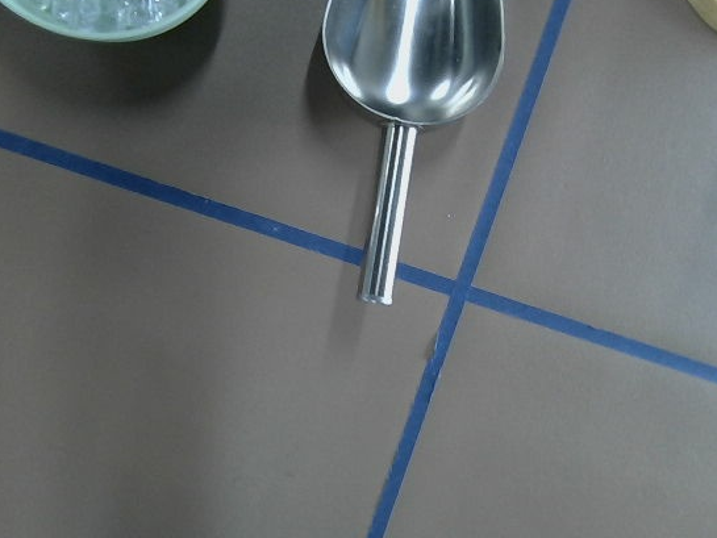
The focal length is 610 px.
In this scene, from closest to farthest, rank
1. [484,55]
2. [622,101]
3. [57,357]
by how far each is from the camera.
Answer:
[484,55] → [57,357] → [622,101]

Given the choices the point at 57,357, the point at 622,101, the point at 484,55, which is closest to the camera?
the point at 484,55

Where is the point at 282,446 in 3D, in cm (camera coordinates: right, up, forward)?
(-4.6, -10.7, 36.9)

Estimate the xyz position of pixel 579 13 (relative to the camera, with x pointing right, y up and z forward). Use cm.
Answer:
(13.5, 15.6, 36.8)

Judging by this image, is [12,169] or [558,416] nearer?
[12,169]

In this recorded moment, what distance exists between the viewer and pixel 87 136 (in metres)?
0.342

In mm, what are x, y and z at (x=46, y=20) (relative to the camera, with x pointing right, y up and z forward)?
(-150, 120, 287)

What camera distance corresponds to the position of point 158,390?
35.8 cm

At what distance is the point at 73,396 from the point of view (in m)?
0.353

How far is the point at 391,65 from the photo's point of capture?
1.104 ft

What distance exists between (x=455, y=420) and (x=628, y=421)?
0.370 feet

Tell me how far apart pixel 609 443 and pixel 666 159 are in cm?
18.3

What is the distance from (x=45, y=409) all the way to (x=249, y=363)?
0.119m

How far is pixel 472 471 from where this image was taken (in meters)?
0.384

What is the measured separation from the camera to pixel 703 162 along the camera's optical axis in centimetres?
38.4

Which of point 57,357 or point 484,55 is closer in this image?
point 484,55

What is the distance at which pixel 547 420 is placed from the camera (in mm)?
386

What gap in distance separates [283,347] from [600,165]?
0.737ft

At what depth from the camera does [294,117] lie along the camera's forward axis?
354 millimetres

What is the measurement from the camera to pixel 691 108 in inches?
14.97

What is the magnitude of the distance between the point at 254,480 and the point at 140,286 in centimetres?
13.5

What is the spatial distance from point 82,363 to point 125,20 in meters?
0.192
